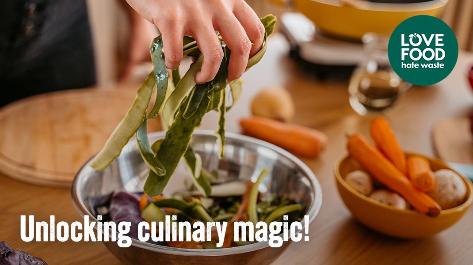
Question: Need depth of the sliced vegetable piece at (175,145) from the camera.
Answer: 0.80 meters

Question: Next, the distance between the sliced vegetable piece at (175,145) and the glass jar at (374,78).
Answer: 0.55 meters

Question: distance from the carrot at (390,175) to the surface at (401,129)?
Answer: 0.34 meters

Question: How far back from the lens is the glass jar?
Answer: 1.25 meters

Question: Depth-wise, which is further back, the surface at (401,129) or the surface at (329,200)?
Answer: The surface at (401,129)

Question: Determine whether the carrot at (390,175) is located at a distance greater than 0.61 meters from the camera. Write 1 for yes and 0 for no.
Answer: 1

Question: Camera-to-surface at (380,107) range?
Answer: 1.27 meters

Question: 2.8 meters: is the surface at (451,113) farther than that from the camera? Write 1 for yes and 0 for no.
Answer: 0

